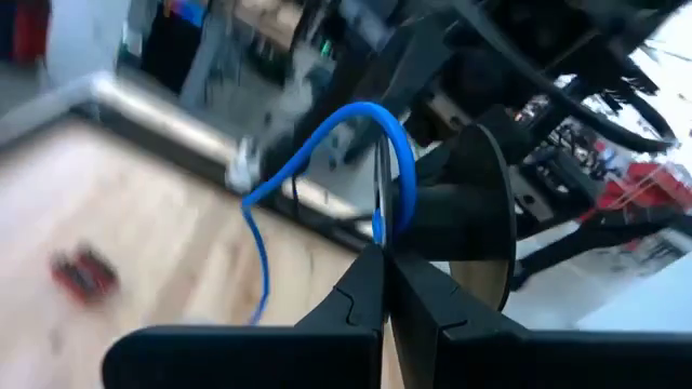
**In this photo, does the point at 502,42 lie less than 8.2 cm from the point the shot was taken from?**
nope

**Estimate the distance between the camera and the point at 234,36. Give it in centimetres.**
205.8 cm

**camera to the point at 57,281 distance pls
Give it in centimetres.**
42.0 cm

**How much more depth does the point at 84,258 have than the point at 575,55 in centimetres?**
26.8 cm

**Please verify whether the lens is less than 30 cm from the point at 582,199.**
yep

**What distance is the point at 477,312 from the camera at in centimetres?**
6.3 cm

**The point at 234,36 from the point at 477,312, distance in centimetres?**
232.8 cm

